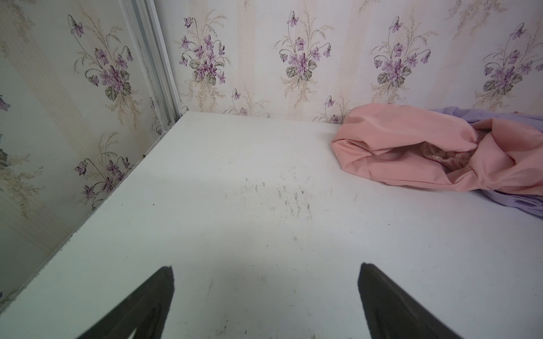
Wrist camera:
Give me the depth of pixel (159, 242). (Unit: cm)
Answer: 23.5 cm
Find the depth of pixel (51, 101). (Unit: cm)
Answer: 25.8 cm
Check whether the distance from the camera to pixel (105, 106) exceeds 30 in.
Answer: No
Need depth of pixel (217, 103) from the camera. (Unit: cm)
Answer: 50.0 cm
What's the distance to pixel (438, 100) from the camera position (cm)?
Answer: 45.4 cm
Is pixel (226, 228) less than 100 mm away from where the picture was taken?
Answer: No
